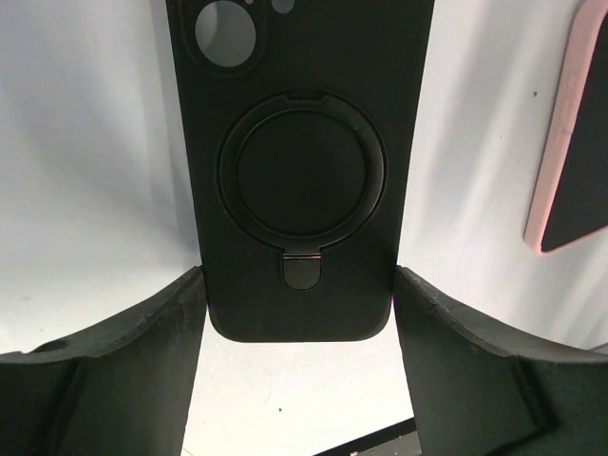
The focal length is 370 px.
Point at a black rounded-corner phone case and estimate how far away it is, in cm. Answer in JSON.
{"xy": [298, 132], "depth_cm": 11.6}
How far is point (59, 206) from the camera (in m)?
0.13
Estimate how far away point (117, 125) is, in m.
0.12
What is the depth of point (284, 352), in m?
0.21
